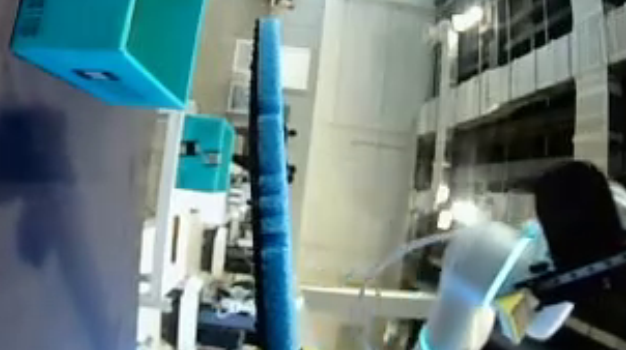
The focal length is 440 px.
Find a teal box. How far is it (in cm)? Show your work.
Location: (206, 135)
Edge pixels: (201, 191), (211, 117)
Apparent size = √((211 - 201)² + (191 - 117)²) = 75 px
Physical size ≈ 28.1 cm
Depth = focal length × physical size / apparent size = 440 × 28.1 / 75 = 164.9 cm
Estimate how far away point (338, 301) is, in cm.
681.0
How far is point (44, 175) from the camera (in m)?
0.521
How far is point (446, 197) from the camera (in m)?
7.135
